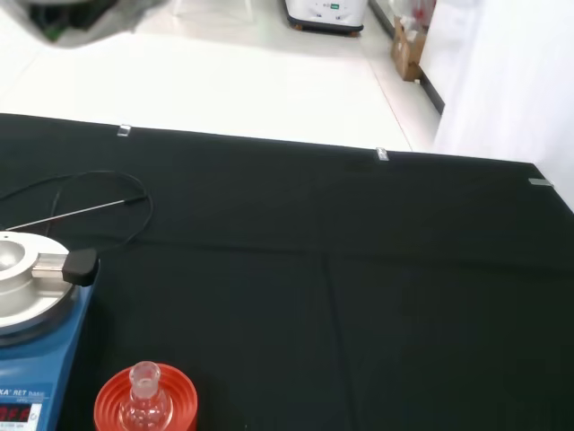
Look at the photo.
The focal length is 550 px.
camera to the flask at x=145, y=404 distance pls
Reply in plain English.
Estimated at 19.8 inches.
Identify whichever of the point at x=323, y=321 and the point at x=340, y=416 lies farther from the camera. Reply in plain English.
The farther one is the point at x=323, y=321.
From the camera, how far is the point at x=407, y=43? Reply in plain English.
Depth: 130.2 inches.
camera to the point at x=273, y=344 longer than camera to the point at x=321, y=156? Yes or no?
No
